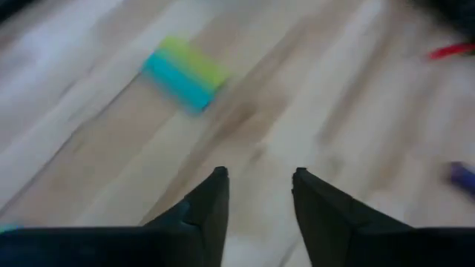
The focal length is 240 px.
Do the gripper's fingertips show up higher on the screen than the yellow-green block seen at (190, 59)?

No.

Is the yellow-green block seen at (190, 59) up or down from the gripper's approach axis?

The gripper should go up.

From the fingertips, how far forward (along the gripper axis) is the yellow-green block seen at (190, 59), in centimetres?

16 centimetres from the fingertips.

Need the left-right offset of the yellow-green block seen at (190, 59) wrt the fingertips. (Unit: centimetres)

6 centimetres to the left or so.

